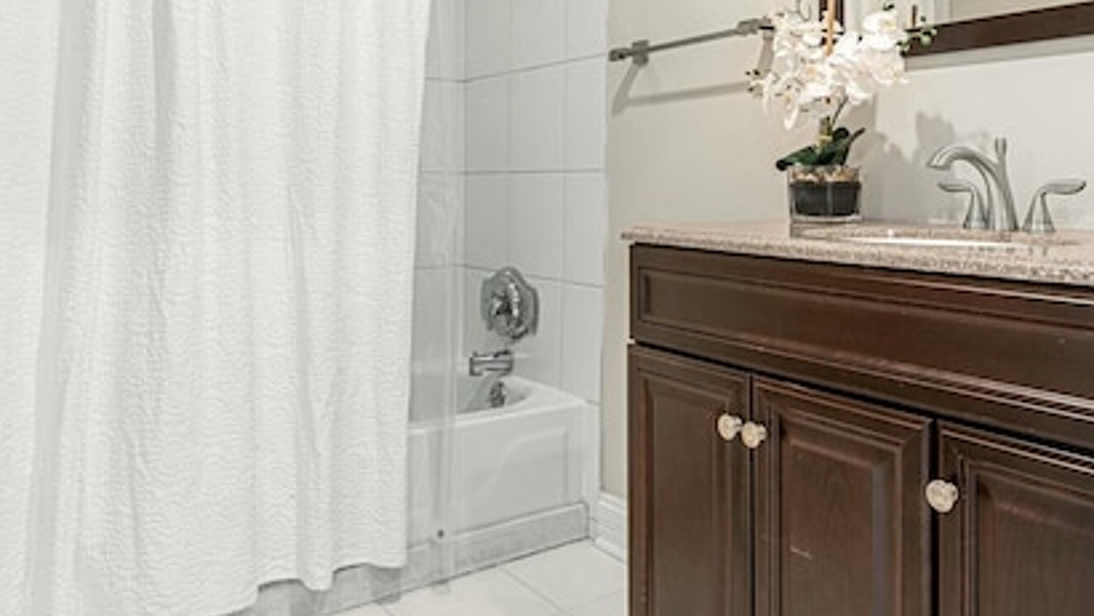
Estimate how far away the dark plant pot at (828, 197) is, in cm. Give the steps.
Endpoints: (787, 193), (861, 193)
Real size ≈ 13.9 cm
Apparent size = 861 - 787 = 74 px
Focal length ≈ 930 px
Distance from the camera = focal length · real size / apparent size = 930 · 13.9 / 74 = 174.7 cm
